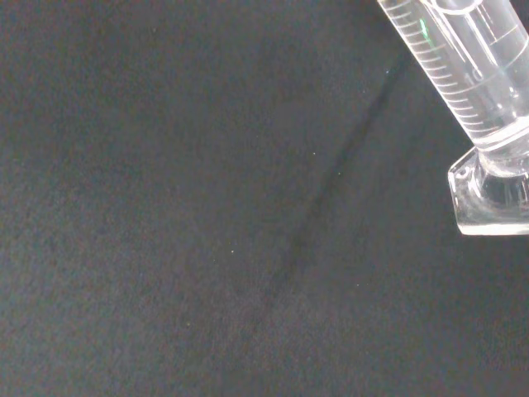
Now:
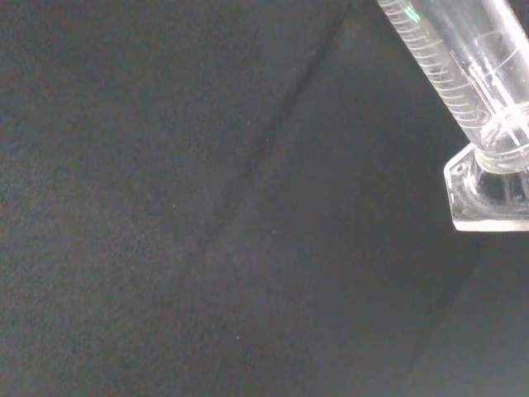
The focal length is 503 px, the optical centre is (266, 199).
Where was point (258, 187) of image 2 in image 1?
[332, 229]
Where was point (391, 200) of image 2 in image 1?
[515, 247]
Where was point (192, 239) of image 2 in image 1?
[255, 291]
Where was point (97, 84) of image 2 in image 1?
[146, 121]
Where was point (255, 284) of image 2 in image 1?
[339, 352]
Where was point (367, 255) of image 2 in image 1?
[491, 320]
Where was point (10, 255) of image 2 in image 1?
[58, 303]
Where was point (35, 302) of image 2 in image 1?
[83, 358]
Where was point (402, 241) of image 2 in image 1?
out of view
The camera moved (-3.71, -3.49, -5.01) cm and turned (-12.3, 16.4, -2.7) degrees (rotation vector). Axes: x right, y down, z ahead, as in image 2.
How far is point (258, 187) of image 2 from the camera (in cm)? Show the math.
Same point in image 1: (332, 229)
Lens distortion: small
Without the rotation = (332, 229) rotated by (12.3, -16.4, 2.7) degrees = (188, 119)
Shift in x = 188 − 258 = -70 px
Pixels from centre = 188 − 266 = -78 px
Depth = (focal length × move right − pixels from centre × move ahead) / shift = (503 × (-3.71) − (-78) × (-5.01)) / (-70) = (-1866.13 − 390.78) / (-70) = -2256.91 / (-70) = 32.2 cm
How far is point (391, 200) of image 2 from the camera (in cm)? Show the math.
Same point in image 1: (515, 247)
Lens distortion: small
Without the rotation = (515, 247) rotated by (12.3, -16.4, 2.7) degrees = (354, 146)
Shift in y = 146 − 200 = -54 px
Pixels from centre = 146 − 199 = -53 px
Depth = (focal length × move down − pixels from centre × move ahead) / shift = (503 × (-3.49) − (-53) × (-5.01)) / (-54) = (-1755.47 − 265.53) / (-54) = -2021 / (-54) = 37.4 cm
